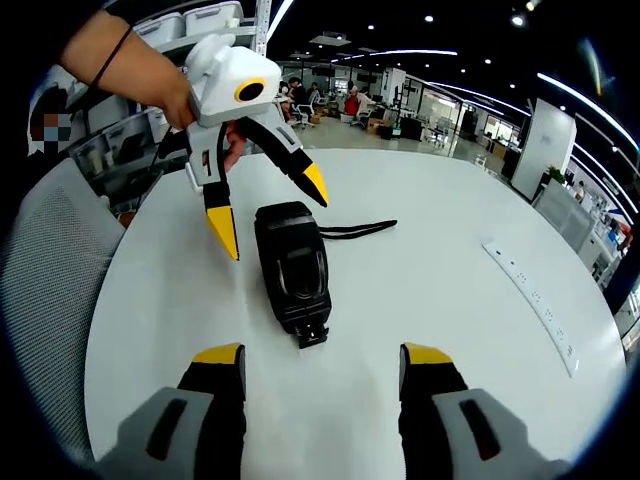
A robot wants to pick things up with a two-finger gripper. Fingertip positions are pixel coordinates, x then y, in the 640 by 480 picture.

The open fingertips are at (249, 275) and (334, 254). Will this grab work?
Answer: Yes

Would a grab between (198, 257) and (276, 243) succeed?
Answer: No

